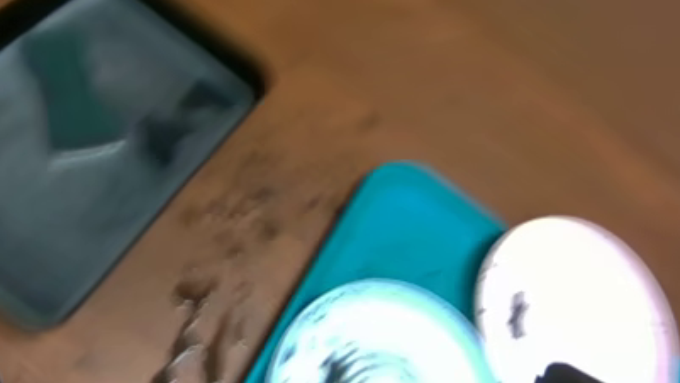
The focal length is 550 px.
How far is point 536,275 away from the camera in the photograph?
49.8 centimetres

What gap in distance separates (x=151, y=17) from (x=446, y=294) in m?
0.339

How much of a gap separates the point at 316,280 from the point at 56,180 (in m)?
0.202

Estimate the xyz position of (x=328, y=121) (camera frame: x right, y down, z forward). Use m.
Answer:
(-0.012, -0.063, 0.498)

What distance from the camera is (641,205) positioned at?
632 mm

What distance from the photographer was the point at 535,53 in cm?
66.0

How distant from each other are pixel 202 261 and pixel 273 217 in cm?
7.0

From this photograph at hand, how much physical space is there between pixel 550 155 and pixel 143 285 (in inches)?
17.25

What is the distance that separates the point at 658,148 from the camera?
2.224 ft

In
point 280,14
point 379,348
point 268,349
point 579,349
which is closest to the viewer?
point 268,349

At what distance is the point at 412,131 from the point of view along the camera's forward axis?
53.7 centimetres

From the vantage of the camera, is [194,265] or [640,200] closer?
[194,265]

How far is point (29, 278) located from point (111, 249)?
54 mm

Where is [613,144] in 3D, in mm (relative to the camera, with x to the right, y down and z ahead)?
(300, -52, 658)

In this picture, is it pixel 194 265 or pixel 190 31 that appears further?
pixel 190 31

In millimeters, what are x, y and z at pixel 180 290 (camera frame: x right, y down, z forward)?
(-112, 70, 375)

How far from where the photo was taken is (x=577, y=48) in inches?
25.03

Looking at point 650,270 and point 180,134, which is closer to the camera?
point 180,134

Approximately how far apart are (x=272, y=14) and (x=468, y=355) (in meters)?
0.349

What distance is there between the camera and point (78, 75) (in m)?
0.403

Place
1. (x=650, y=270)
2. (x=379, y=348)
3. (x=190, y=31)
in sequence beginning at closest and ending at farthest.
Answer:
1. (x=379, y=348)
2. (x=190, y=31)
3. (x=650, y=270)

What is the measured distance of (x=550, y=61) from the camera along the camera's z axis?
661 mm

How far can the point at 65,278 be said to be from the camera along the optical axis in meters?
0.339
